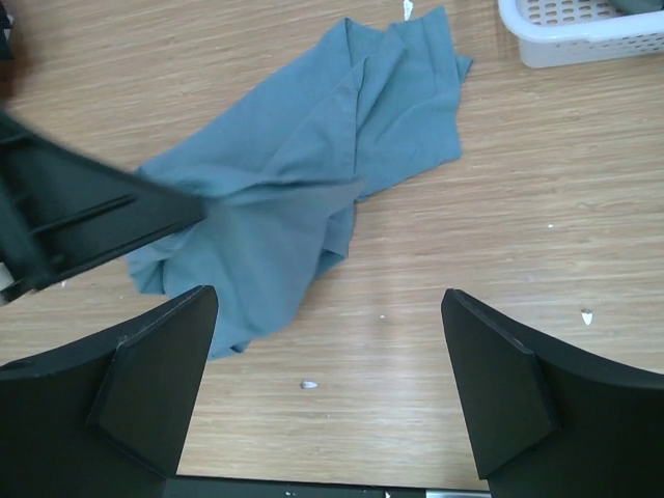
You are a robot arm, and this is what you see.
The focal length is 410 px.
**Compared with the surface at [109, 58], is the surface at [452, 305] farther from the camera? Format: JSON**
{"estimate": false}

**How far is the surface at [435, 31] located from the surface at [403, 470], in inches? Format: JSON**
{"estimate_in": 18.0}

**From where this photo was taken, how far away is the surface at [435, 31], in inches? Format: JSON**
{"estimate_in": 17.5}

